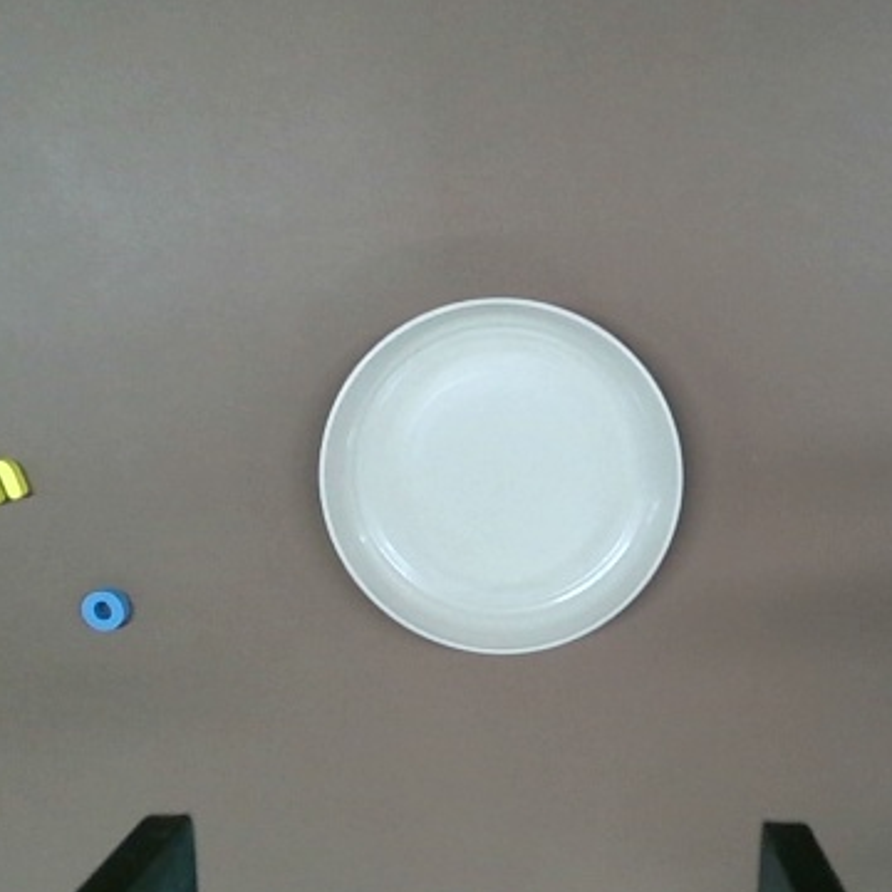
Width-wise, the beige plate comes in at 20.0 centimeters.
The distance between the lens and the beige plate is 54.2 centimeters.
